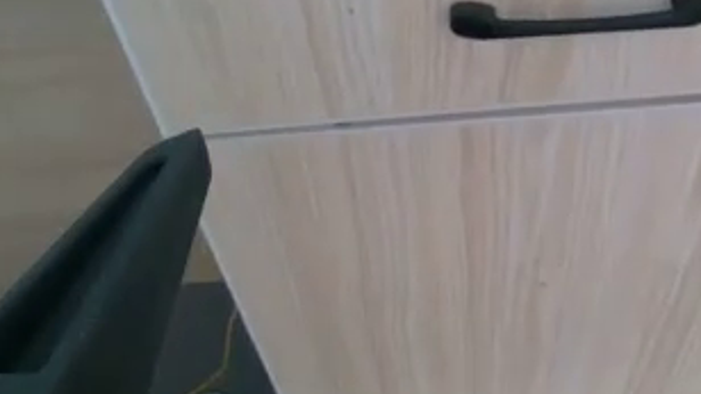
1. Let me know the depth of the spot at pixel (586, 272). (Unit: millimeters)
Close to 566 mm.
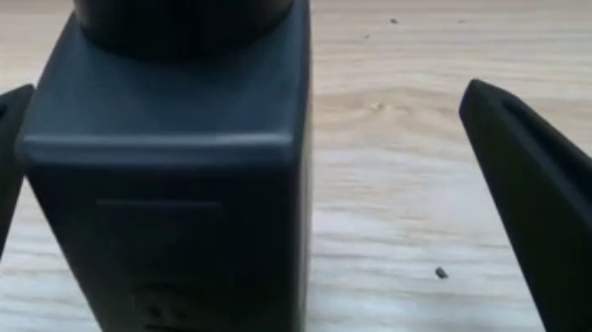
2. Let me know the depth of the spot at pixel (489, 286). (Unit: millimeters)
Close to 167 mm.
